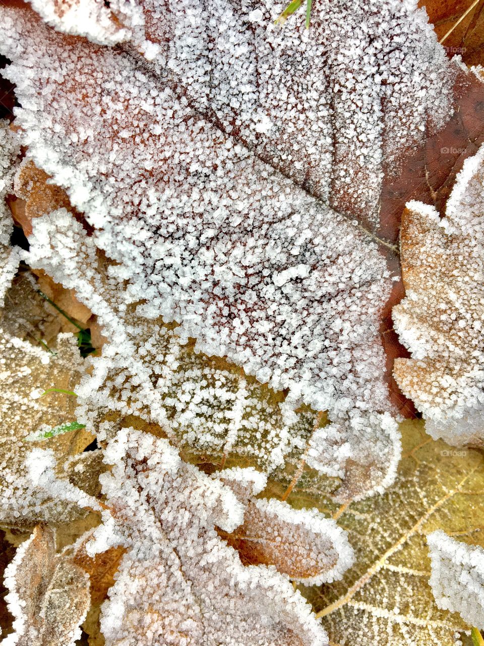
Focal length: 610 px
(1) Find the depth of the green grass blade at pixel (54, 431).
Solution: About 140 millimetres.
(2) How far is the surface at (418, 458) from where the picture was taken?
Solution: Looks like 144 millimetres.
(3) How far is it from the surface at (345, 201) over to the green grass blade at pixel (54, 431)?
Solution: It comes to 84 millimetres.
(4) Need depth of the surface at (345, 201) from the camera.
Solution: It's 135 millimetres away.
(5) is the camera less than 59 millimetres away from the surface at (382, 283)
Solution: No
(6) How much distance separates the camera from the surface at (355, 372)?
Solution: It's about 140 millimetres away.
